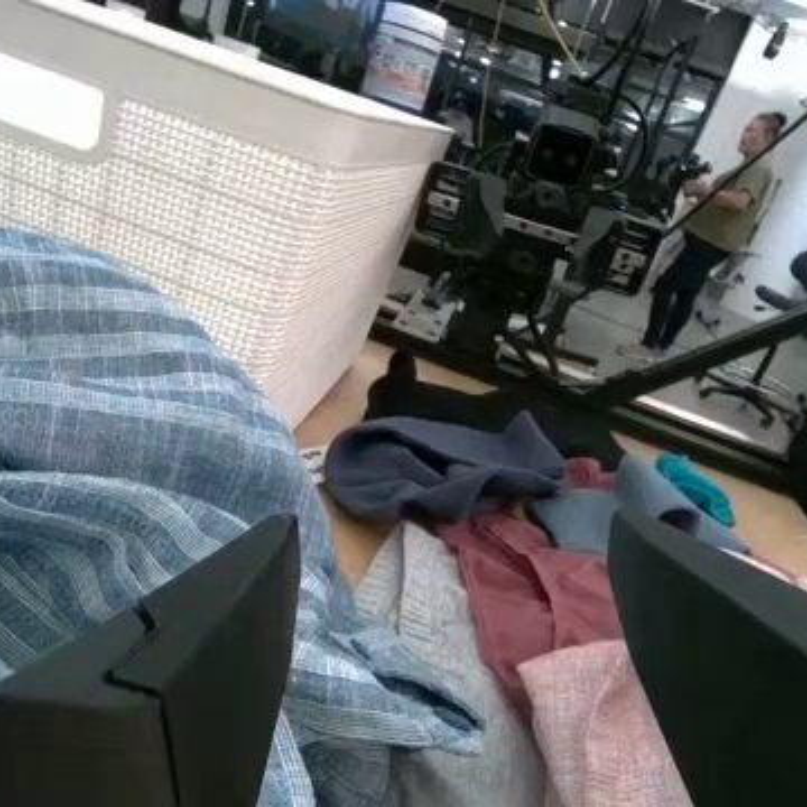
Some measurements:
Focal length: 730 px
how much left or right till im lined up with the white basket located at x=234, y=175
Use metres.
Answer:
For the white basket located at x=234, y=175: 0.073 metres to the left.
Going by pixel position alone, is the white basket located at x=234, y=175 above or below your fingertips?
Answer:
In the photo, the white basket located at x=234, y=175 is above the fingertips.
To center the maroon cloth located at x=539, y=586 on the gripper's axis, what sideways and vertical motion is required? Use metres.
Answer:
Aligning the claw with the maroon cloth located at x=539, y=586 in the gripper's frame takes 0.075 metres to the right and 0.170 metres down.
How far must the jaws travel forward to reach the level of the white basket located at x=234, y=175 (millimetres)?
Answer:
That'd be 223 millimetres.
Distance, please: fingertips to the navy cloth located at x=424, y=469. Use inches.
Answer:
Around 13.5 inches to the navy cloth located at x=424, y=469.
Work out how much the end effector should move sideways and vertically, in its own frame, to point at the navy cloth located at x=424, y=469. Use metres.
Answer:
To center the navy cloth located at x=424, y=469 on the tool axis, the gripper moves 0.015 metres to the right and 0.133 metres down.
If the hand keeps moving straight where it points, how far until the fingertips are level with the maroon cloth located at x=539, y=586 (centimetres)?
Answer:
Around 24.5 centimetres forward.
